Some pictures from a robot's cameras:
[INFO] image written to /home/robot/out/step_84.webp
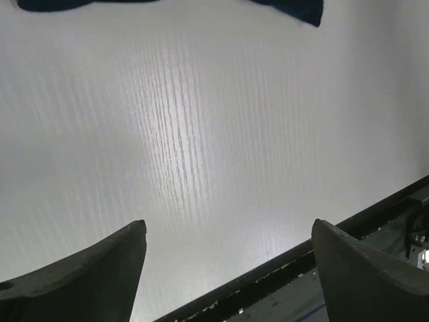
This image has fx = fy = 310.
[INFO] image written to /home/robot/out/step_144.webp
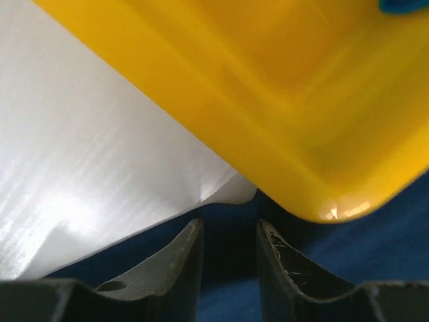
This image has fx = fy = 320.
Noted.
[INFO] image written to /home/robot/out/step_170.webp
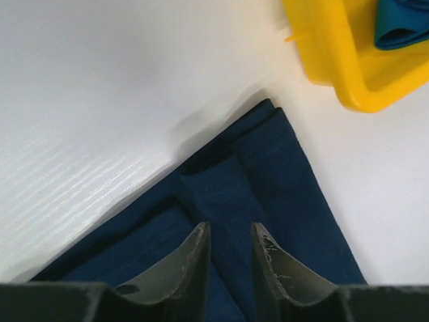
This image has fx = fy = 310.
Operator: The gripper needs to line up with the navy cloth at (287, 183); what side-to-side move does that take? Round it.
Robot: 0.04m right
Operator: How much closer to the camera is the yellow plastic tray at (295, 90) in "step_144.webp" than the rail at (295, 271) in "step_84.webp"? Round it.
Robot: 0.20m
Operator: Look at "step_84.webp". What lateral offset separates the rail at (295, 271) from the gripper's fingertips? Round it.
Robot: 0.07m right
